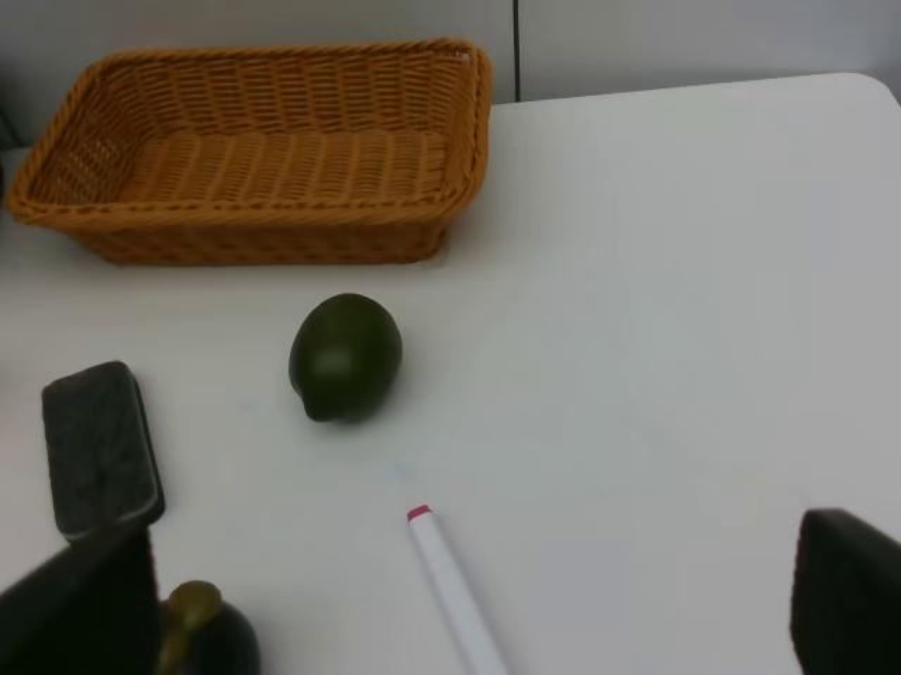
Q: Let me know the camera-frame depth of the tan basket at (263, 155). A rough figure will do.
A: Roughly 65 cm.
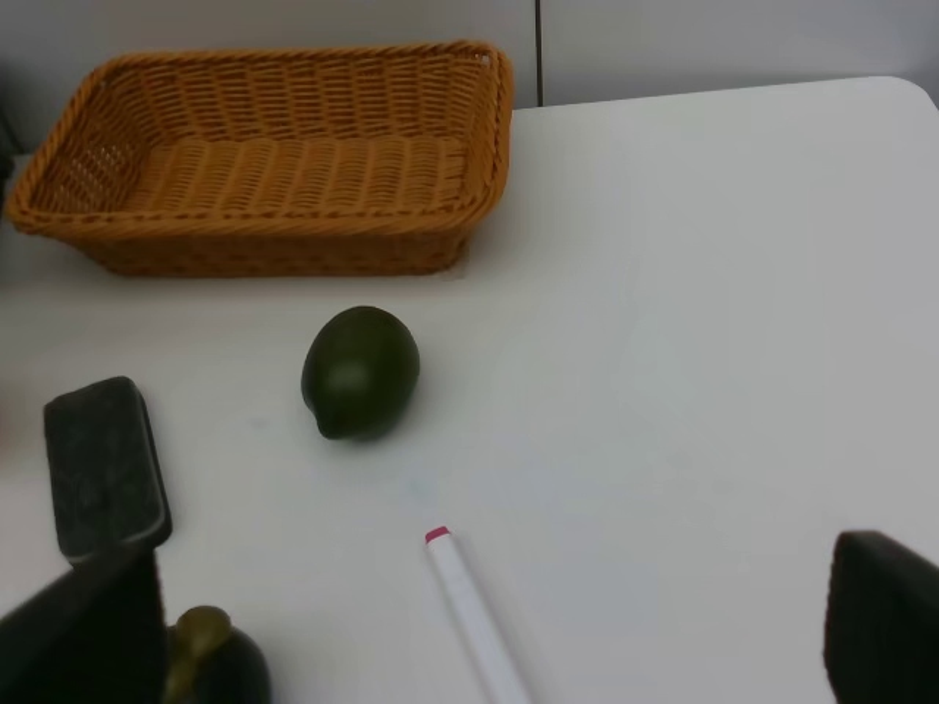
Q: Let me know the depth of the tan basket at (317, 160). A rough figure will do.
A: Roughly 65 cm.
